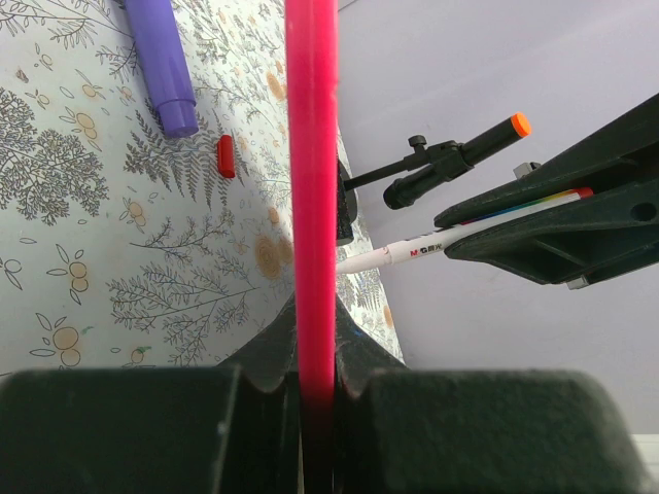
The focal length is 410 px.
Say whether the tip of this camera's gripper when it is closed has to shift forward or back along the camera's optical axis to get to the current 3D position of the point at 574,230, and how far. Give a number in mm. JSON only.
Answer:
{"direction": "forward", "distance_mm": 27}

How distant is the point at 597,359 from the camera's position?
639mm

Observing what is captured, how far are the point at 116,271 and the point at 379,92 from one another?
677mm

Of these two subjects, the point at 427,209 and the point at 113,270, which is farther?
the point at 427,209

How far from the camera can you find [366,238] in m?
0.722

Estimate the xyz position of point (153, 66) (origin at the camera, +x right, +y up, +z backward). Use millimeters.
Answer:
(-121, 134, -290)

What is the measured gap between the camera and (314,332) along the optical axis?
6.8 cm

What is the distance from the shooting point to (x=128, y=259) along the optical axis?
0.799 ft

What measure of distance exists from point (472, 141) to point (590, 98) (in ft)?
0.841

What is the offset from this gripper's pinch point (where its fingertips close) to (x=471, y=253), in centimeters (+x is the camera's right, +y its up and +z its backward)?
(7.0, 1.7, -3.7)

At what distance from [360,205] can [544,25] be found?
0.434 m

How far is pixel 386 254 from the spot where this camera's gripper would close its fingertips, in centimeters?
5.6

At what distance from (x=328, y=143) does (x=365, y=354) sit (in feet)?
0.160

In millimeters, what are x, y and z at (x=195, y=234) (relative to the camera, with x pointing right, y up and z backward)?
(-96, 13, -306)

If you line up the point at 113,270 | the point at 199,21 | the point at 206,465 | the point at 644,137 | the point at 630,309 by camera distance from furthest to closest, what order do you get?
the point at 630,309, the point at 199,21, the point at 113,270, the point at 644,137, the point at 206,465

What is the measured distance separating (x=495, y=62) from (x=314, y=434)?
786 millimetres

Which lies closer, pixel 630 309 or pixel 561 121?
pixel 630 309

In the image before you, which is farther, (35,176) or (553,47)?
(553,47)

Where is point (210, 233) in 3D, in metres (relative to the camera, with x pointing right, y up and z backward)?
(-0.089, 0.014, -0.324)

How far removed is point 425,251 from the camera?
18.9cm

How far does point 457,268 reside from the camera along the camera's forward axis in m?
0.722

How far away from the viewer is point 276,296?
38.8 cm

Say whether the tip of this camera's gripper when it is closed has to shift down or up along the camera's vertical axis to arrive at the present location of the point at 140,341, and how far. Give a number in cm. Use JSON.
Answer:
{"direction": "down", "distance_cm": 3.5}

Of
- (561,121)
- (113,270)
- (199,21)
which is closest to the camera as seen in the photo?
(113,270)

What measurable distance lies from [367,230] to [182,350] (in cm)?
51.9

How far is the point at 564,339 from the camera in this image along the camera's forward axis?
25.84 inches

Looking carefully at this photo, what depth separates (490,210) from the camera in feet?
0.615
